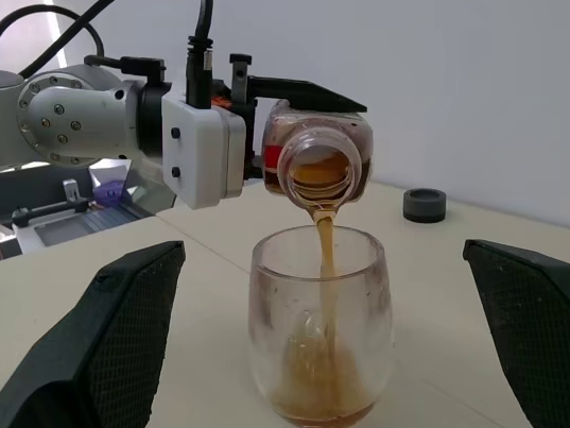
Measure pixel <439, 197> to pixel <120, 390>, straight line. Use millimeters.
635 millimeters
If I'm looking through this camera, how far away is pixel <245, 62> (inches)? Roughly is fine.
9 inches
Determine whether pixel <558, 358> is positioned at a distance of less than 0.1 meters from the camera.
yes
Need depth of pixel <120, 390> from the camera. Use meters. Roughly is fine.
0.07 meters
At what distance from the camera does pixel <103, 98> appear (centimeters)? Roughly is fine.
23 centimeters
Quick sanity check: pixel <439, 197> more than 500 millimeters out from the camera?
yes
